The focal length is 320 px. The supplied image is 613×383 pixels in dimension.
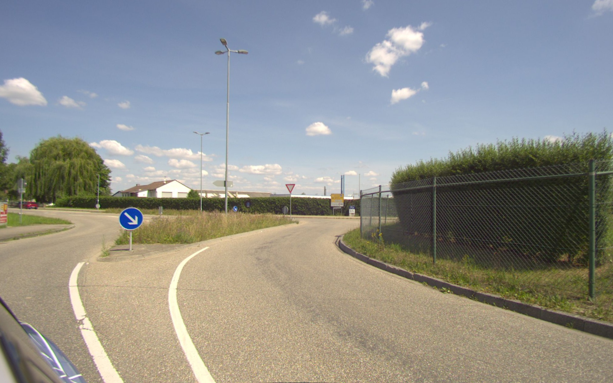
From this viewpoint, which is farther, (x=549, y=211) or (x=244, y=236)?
(x=244, y=236)

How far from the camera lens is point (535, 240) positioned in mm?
7017

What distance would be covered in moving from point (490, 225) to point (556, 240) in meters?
1.49

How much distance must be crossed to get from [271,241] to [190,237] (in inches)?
132

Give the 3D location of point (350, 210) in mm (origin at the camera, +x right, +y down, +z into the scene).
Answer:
(6553, 2652, 42924)

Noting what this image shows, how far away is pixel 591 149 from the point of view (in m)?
6.00

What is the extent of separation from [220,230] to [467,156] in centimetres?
976

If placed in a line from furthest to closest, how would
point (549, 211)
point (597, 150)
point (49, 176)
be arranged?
point (49, 176)
point (549, 211)
point (597, 150)

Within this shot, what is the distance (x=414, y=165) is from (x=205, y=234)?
8.10 m

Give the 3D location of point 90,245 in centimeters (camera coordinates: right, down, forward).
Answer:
(-767, 195, 1155)

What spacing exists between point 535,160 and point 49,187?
87.6 m

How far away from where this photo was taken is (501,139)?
765 cm

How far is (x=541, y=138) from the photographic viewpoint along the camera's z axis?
7.05 m

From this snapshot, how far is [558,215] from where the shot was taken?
653 cm

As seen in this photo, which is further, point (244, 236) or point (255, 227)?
point (255, 227)

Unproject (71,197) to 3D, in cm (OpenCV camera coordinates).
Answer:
(-5234, 147, 7246)

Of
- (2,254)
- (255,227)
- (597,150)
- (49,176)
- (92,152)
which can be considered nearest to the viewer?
(597,150)

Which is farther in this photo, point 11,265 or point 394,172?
point 394,172

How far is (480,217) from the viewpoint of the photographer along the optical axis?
8244mm

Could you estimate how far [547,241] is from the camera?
683 cm

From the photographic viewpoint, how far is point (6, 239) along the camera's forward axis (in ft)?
45.9

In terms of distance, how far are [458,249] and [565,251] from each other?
2.37 m

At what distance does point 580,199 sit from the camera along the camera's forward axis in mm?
6153
